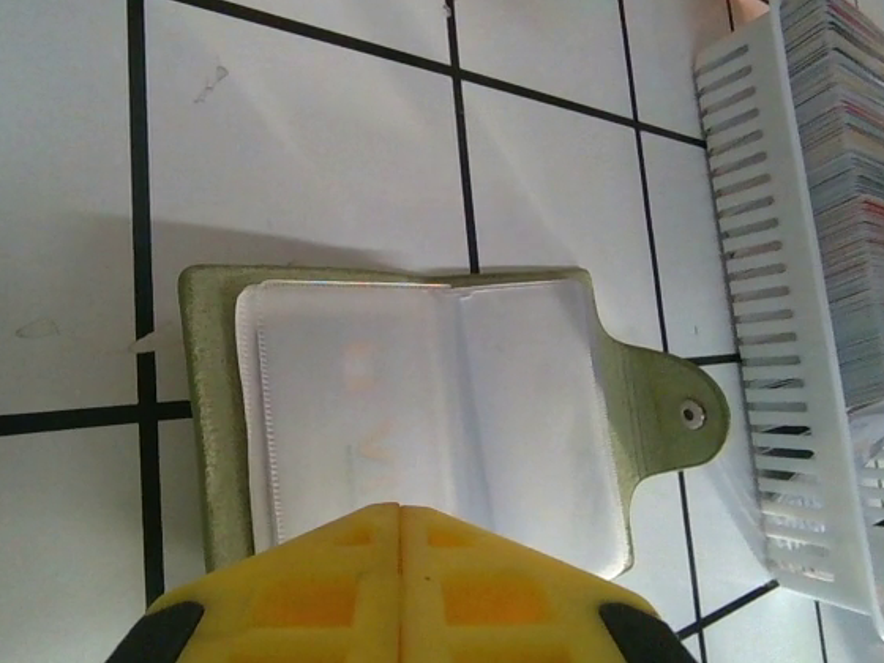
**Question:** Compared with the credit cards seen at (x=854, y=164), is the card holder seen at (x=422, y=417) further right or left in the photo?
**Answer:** left

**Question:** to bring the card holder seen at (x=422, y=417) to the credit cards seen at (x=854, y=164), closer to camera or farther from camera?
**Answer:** farther

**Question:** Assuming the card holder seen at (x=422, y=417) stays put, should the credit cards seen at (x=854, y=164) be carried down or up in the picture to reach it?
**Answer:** down

